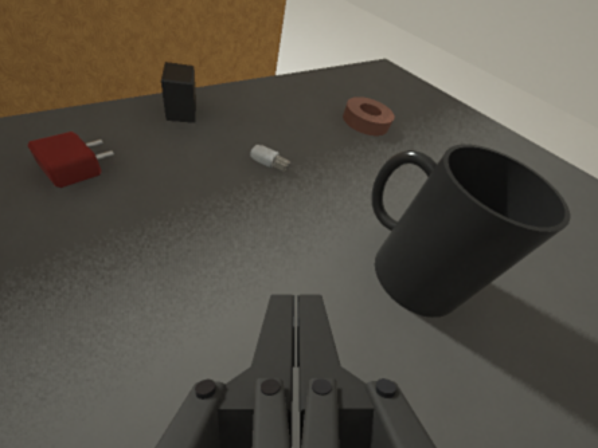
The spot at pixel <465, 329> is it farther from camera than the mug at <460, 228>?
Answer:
yes
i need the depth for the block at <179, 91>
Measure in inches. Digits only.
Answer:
12.3
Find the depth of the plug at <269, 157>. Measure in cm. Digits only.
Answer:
30.7
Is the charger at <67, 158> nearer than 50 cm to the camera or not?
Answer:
yes
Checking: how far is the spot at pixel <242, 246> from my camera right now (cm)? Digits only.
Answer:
24.2
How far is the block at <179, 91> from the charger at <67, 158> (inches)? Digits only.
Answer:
5.1
